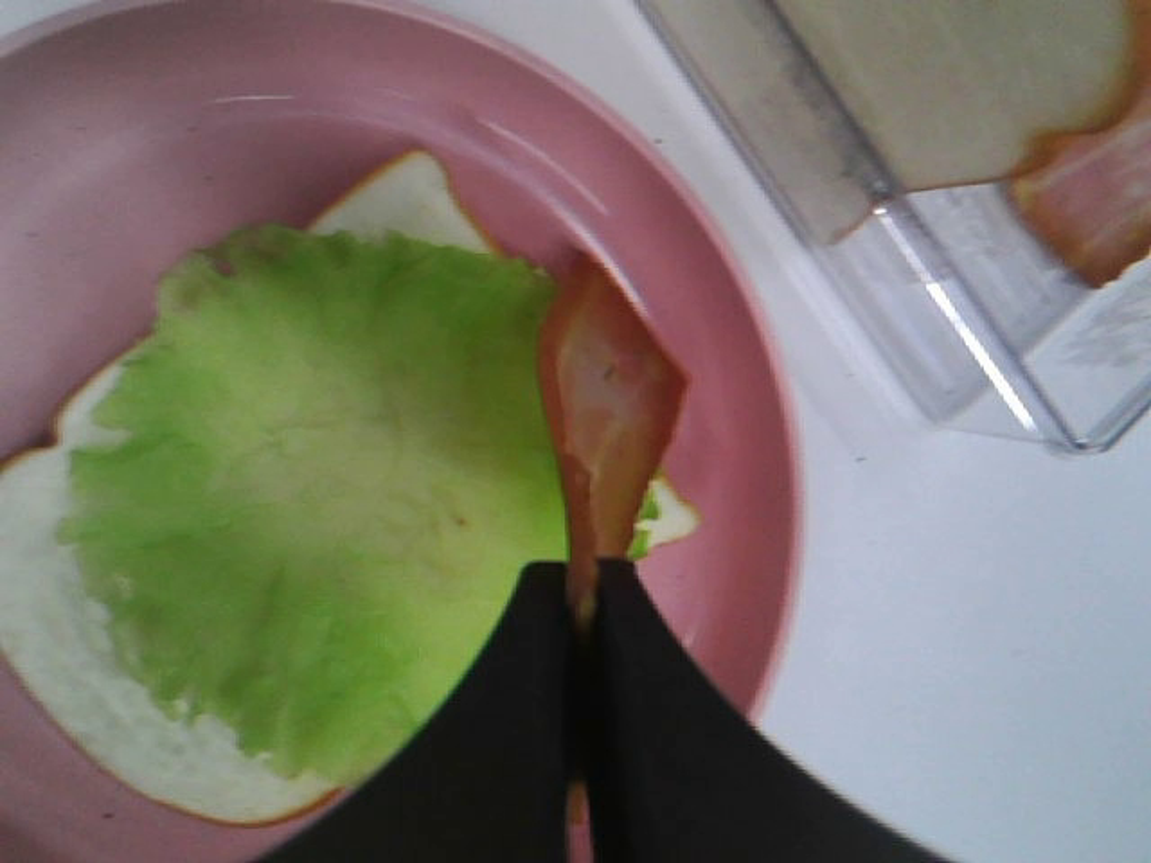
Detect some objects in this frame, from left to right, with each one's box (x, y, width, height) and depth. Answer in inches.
- pink plate: [0, 0, 797, 863]; 7.6 in
- white bread slice: [0, 151, 493, 672]; 6.8 in
- green lettuce leaf: [59, 227, 508, 555]; 7.3 in
- clear plastic container: [637, 0, 514, 453]; 8.0 in
- white bread slice: [779, 0, 356, 189]; 6.5 in

